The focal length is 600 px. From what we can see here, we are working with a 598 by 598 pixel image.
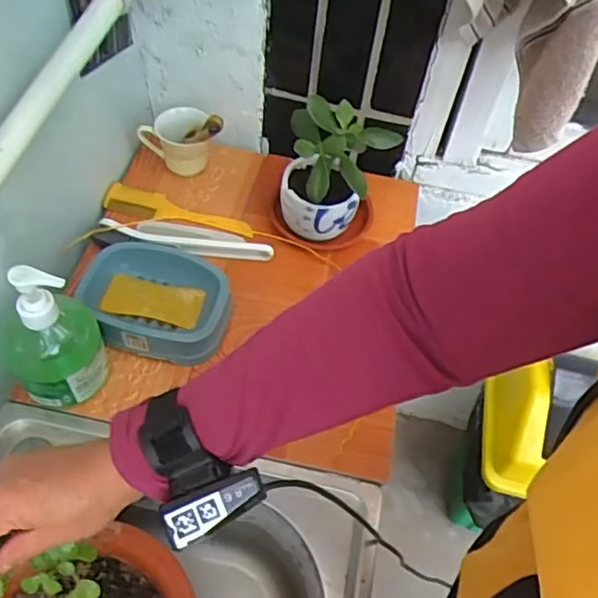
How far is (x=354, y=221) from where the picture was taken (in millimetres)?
725

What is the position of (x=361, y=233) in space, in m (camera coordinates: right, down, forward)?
(0.077, -0.081, 0.739)

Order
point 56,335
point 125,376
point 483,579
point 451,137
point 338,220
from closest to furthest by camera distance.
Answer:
point 483,579, point 56,335, point 125,376, point 338,220, point 451,137

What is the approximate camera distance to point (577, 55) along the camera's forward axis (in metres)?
0.55

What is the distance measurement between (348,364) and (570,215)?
15.4 cm

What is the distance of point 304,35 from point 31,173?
22.83 inches

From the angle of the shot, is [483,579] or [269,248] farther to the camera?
[269,248]

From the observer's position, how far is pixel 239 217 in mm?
758

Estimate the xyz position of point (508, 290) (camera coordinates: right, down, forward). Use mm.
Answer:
(104, -4, 295)

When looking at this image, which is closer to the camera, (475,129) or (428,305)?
(428,305)

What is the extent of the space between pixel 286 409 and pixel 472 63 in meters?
0.51

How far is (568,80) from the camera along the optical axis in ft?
1.85

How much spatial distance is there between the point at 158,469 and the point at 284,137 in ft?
1.85

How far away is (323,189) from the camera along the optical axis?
0.67 m

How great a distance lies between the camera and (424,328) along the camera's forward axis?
34.1cm

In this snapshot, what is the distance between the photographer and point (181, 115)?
2.549 feet

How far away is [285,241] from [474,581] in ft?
1.43

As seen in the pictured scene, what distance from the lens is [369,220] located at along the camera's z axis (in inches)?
28.98

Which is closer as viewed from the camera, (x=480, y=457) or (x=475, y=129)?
(x=475, y=129)

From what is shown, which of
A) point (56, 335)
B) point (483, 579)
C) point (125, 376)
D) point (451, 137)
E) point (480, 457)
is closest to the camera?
point (483, 579)

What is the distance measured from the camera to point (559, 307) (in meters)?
0.28

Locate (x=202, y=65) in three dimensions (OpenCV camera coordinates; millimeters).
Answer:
(-130, -314, 800)

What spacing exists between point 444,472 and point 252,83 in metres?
0.93
